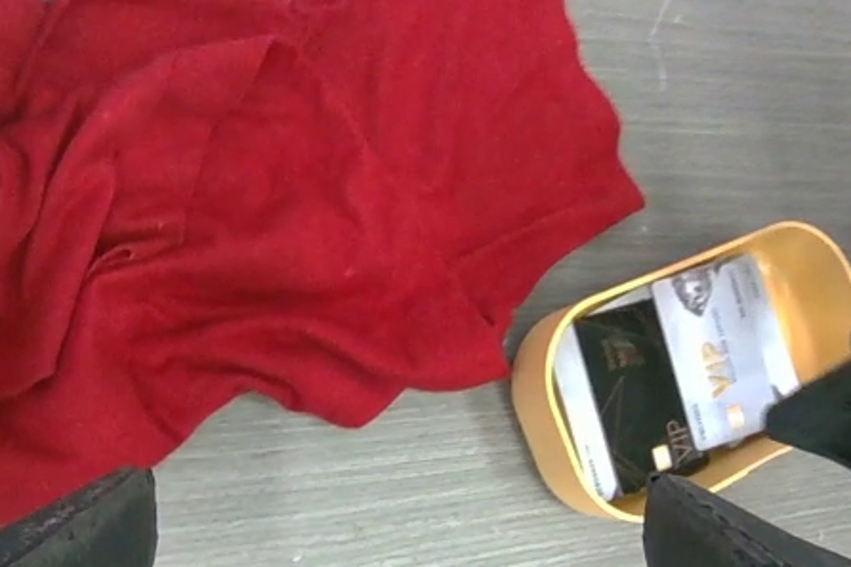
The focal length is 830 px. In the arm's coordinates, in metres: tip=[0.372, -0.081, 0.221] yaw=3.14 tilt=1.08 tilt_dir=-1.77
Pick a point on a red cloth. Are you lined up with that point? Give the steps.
Red cloth: at (81, 210)
Going straight down, the gripper lands at: (235, 511)
Offset right in the picture: about -0.065 m
Offset up in the picture: about 0.108 m
Picture right, in the arm's axes = (cos(yaw), sin(yaw)) = (cos(3.14), sin(3.14)) = (-1.000, 0.002)
Picture up, in the arm's axes = (-sin(yaw), cos(yaw)) = (-0.002, -1.000)
Move = offset right * picture right + offset up * picture up = -0.065 * (-1.000, 0.002) + 0.108 * (-0.002, -1.000) = (0.065, -0.108) m
Target = tip + move = (0.372, -0.081) + (0.065, -0.108) = (0.437, -0.189) m
Length of the move = sqrt(0.065^2 + (-0.108)^2) = 0.126 m
Lined up (within 0.02 m)? 0.126 >= 0.02, so no
